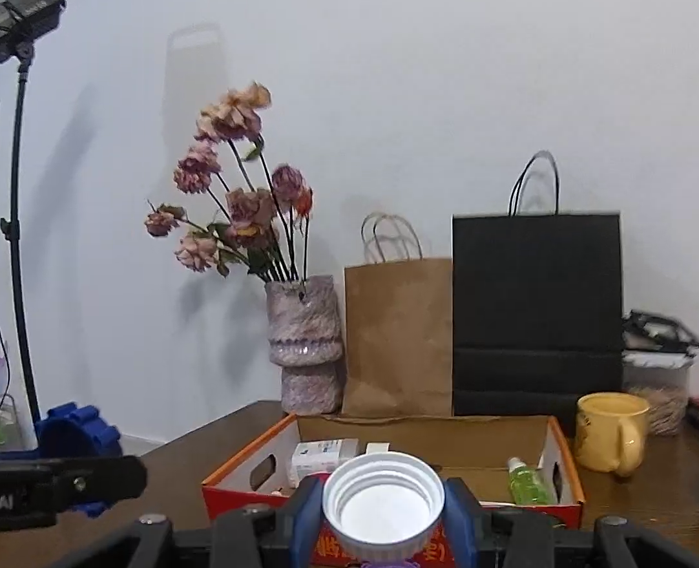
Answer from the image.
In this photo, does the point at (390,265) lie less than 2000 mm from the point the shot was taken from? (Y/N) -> Y
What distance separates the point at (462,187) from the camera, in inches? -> Around 31.3 in.
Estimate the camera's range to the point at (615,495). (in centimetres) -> I'd say 42.6 cm.
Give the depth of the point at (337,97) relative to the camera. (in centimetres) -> Around 89.0 cm.
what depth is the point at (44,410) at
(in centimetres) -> It's 144.3 cm away.
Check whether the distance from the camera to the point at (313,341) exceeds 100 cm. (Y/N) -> N
